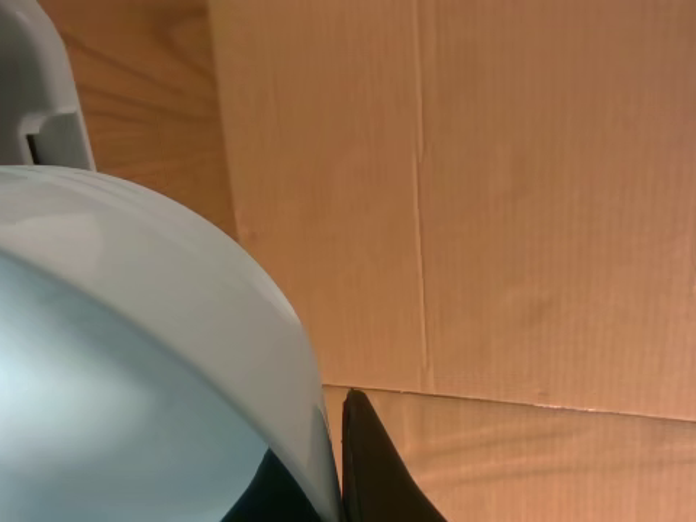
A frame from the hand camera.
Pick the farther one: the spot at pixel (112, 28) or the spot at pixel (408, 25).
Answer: The spot at pixel (408, 25)
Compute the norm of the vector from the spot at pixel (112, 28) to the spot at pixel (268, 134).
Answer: 0.140 meters
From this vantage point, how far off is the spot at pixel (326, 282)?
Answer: 0.418 meters
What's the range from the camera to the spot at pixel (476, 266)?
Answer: 0.371 meters
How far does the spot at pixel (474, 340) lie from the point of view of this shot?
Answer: 0.388 meters
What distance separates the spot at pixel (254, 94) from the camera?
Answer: 0.393 meters
